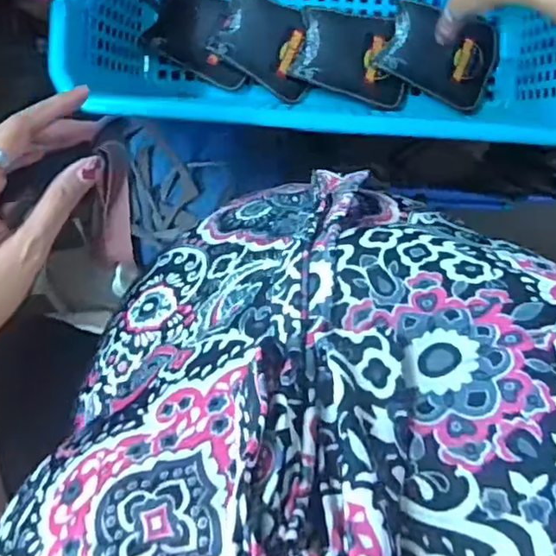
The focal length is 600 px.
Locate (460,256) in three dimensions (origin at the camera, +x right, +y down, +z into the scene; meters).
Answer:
(0.078, -0.012, 0.263)

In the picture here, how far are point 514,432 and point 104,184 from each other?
433mm

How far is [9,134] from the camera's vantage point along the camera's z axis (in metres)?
0.303

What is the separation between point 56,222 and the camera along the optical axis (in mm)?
328

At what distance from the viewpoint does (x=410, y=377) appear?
22.9 centimetres

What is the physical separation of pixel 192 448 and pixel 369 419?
0.074 m

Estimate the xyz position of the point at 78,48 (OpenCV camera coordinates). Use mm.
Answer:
(-156, -180, 438)

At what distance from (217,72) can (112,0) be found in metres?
0.124

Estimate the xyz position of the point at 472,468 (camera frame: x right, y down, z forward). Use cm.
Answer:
(5.8, 5.2, 19.9)

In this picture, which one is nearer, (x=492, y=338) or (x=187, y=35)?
(x=492, y=338)

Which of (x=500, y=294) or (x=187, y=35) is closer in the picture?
(x=500, y=294)

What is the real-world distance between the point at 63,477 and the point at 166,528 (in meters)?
0.062

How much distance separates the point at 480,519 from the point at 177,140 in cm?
43.1

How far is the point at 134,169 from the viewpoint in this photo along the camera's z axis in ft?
1.826

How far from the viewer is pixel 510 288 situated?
0.250 metres

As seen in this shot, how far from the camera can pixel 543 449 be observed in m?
0.194

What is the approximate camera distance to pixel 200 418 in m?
0.258

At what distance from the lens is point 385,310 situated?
0.820ft

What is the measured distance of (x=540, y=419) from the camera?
20.1 centimetres

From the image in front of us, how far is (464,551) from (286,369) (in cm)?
7.4
